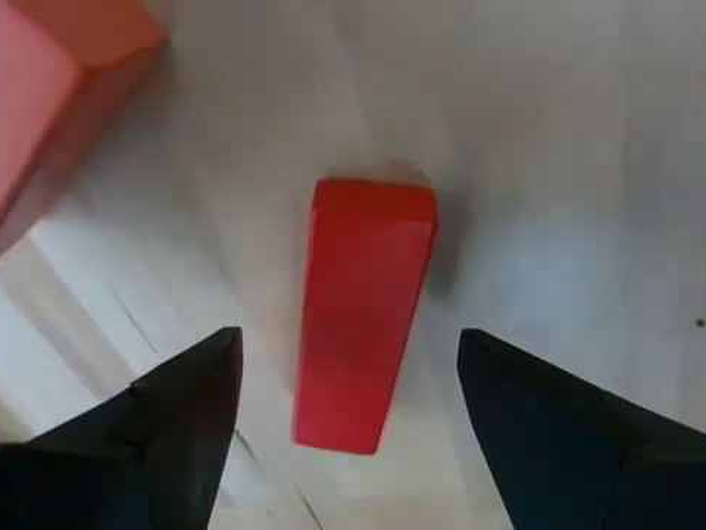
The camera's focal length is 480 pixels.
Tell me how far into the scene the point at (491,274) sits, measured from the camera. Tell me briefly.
Somewhere near 11.4 centimeters.
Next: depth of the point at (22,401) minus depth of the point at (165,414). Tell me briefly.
I'd say 9.0 centimeters.
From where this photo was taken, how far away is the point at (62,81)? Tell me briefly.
Estimated at 6.4 centimeters.
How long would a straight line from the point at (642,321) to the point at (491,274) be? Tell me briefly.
It's about 4.0 centimeters.
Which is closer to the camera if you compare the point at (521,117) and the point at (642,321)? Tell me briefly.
The closer one is the point at (521,117).
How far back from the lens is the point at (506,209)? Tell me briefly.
Around 10.4 centimeters.
